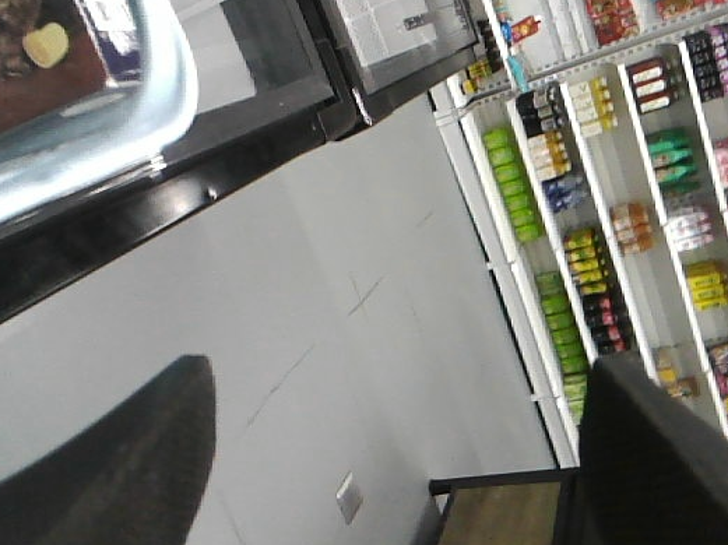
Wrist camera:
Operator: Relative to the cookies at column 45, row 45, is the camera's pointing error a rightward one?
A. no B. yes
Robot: B. yes
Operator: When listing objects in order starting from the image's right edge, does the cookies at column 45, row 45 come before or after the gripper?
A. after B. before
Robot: A. after
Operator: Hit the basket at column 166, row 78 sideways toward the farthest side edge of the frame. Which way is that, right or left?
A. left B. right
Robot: B. right
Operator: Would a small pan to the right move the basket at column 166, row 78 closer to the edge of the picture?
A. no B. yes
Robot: B. yes
